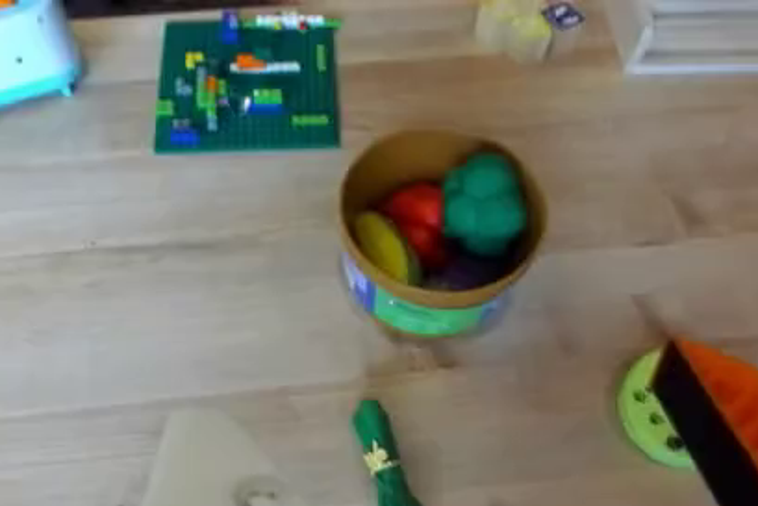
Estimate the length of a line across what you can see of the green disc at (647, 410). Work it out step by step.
Physical size ≈ 7.5 cm
Endpoints: (633, 362), (663, 464)
Apparent size = √((663 − 633)² + (464 − 362)²) = 106 px
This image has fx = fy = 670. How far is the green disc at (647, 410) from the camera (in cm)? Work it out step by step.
Depth = focal length × physical size / apparent size = 670 × 7.5 / 106 = 47.4 cm
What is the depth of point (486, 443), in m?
0.49
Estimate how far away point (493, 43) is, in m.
0.66
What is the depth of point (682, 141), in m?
0.62
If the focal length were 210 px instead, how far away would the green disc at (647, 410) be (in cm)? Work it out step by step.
Depth = focal length × physical size / apparent size = 210 × 7.5 / 106 = 14.9 cm
